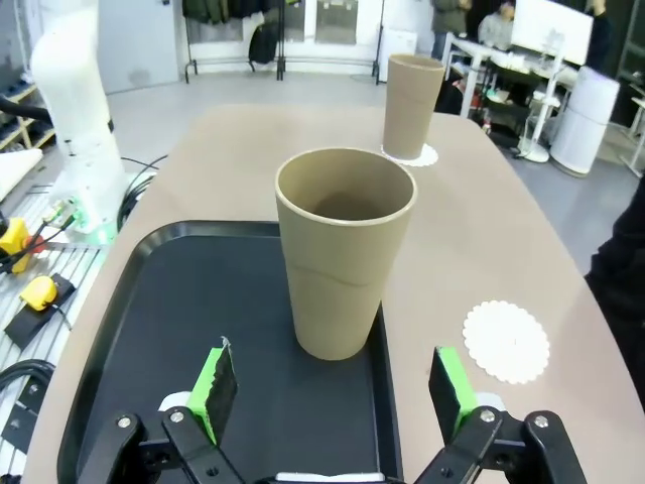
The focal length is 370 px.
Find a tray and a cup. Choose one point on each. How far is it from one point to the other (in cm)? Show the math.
Tray: at (200, 281), depth ≈ 35.8 cm
Cup: at (346, 201), depth ≈ 26.7 cm
Difference in the image plane ≈ 15.8 cm
Depth difference = 35.8 - 26.7 = 9.1 cm
Distance = sqrt(difference in the image plane^2 + depth difference^2) = sqrt(15.8^2 + 9.1^2) = 18.2 cm
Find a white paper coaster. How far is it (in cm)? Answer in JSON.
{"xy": [505, 340], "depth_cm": 32.2}
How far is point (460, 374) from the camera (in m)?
0.109
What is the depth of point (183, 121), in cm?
265.0
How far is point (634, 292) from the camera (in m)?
0.422
